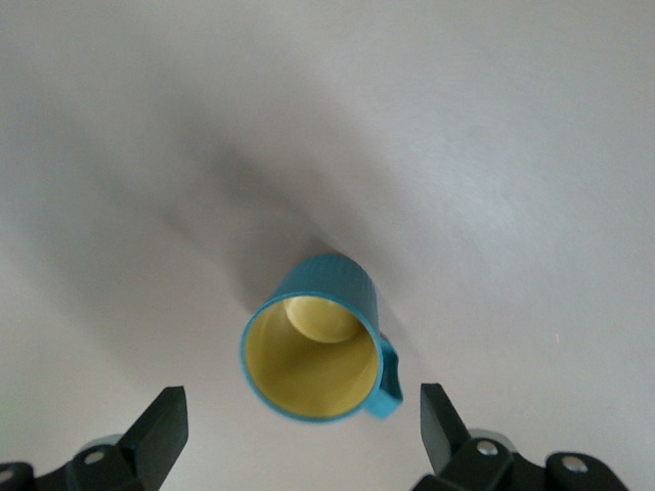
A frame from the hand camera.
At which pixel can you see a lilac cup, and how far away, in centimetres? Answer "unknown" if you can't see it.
unknown
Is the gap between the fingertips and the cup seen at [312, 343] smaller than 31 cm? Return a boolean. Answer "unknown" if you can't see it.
True
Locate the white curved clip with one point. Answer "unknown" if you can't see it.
unknown
